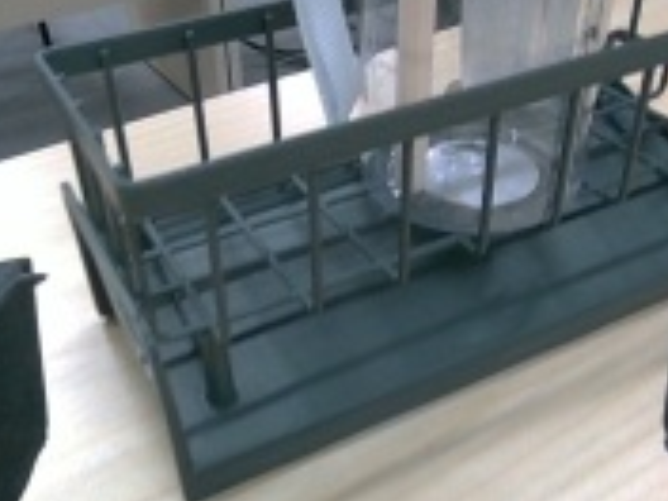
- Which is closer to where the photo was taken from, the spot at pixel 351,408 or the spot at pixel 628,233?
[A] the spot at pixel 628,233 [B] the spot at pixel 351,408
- B
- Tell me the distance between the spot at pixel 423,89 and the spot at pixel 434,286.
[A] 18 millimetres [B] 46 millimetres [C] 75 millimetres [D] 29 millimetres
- C
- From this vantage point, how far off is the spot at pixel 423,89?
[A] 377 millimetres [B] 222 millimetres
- B
